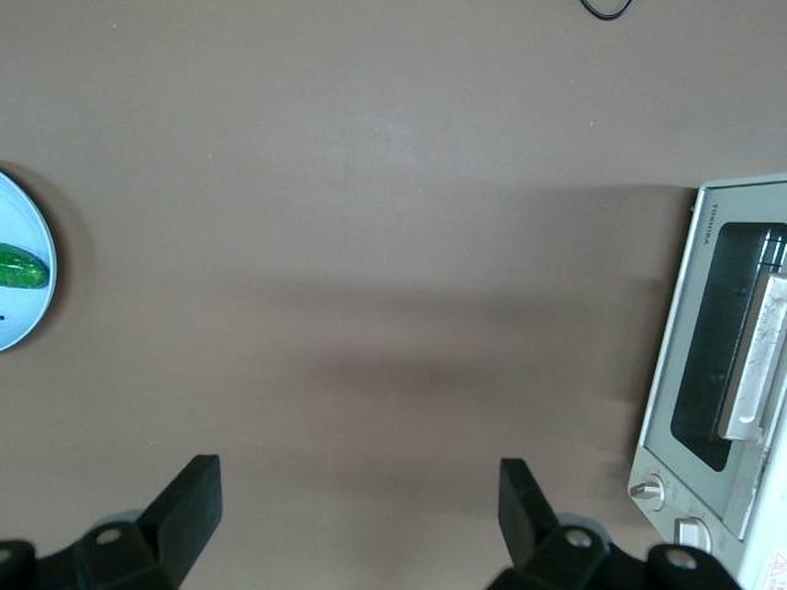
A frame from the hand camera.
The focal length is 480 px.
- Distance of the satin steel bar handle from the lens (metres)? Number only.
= 0.360
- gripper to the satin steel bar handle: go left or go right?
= right
